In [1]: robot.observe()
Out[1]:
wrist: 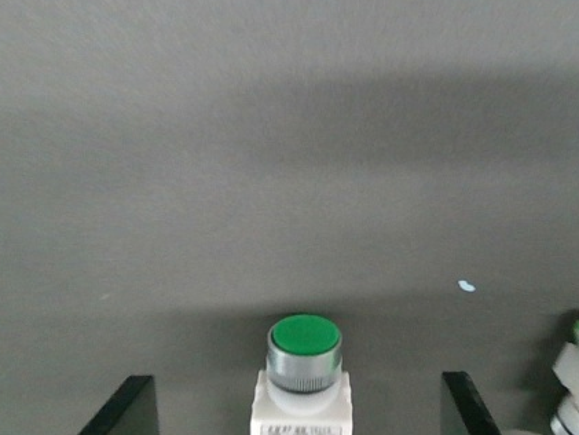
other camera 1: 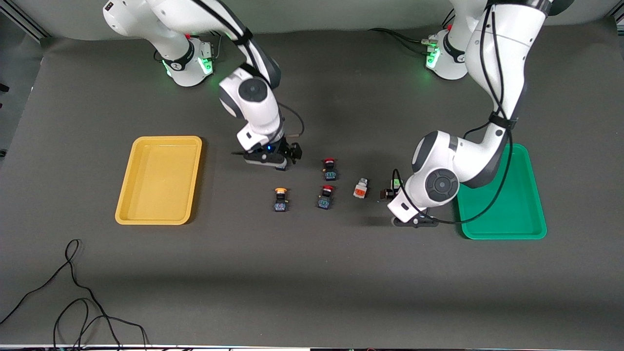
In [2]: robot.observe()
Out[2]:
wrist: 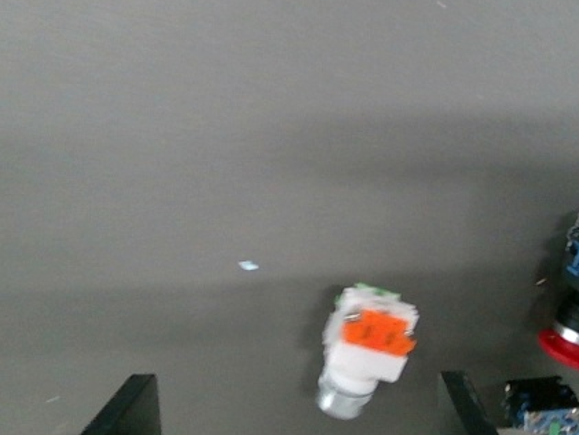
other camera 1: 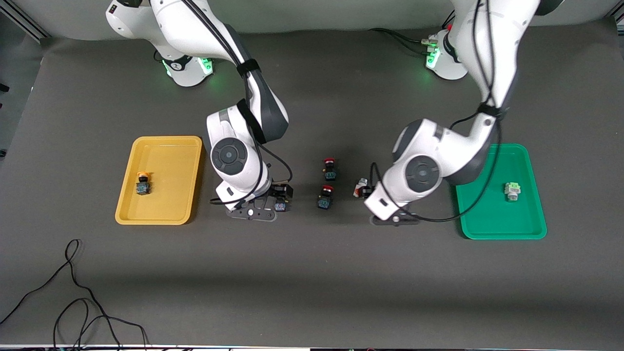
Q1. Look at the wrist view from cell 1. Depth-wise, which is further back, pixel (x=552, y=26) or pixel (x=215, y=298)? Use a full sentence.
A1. From the camera's viewpoint, the farther of pixel (x=552, y=26) and pixel (x=215, y=298) is pixel (x=215, y=298).

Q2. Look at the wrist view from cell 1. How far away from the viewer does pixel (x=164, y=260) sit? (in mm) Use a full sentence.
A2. From where the picture was taken, pixel (x=164, y=260) is about 201 mm away.

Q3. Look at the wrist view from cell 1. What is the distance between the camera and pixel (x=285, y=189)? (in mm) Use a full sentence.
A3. The distance from the camera to pixel (x=285, y=189) is 188 mm.

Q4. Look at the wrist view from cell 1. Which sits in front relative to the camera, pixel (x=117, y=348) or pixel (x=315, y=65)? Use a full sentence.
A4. In the comparison between pixel (x=117, y=348) and pixel (x=315, y=65), the closer to the camera is pixel (x=315, y=65).

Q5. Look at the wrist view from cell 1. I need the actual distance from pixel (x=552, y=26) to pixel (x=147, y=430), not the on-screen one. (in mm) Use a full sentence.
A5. Measured in 3D, the distance from pixel (x=552, y=26) to pixel (x=147, y=430) is 172 mm.

